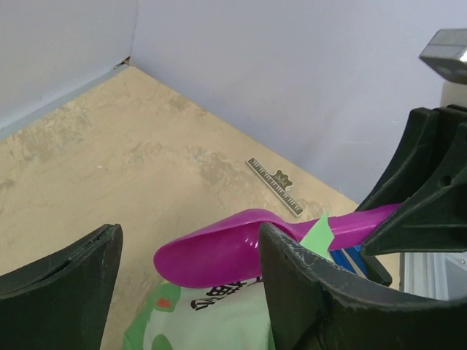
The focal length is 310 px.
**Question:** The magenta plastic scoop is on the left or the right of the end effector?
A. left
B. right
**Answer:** B. right

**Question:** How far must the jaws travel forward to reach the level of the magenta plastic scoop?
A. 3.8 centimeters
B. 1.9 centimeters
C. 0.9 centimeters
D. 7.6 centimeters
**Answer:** A. 3.8 centimeters

